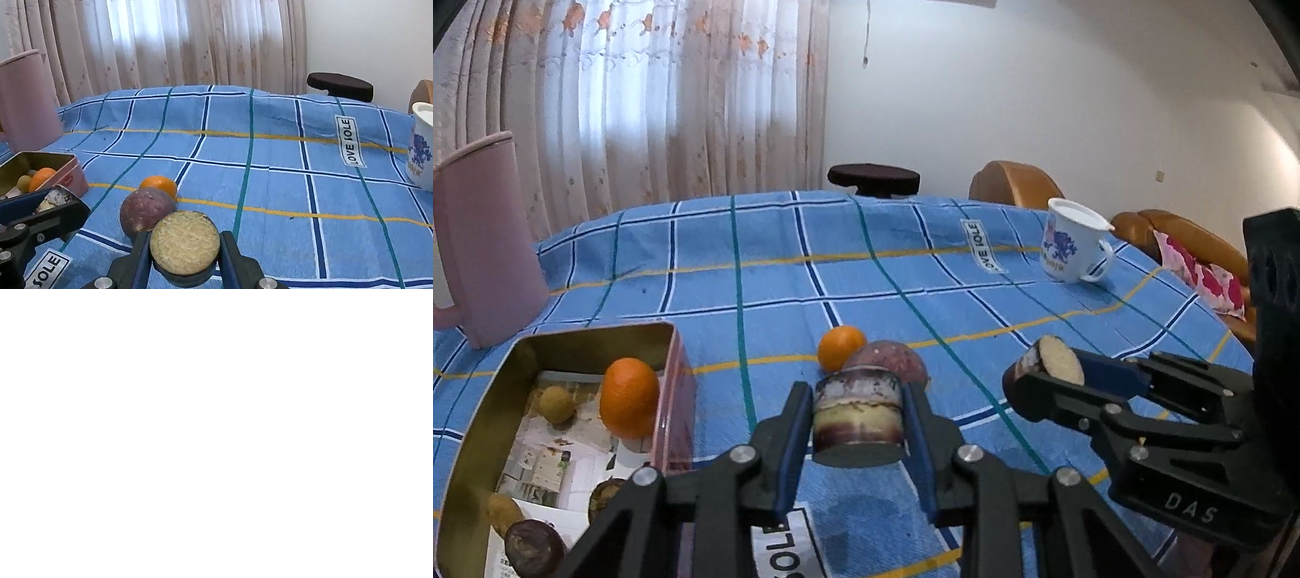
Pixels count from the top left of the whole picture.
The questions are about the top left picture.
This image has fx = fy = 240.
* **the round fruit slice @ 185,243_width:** 0.03 m.
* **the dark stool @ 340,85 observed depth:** 1.48 m.
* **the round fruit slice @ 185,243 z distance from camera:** 0.11 m.
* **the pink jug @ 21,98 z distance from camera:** 0.40 m.
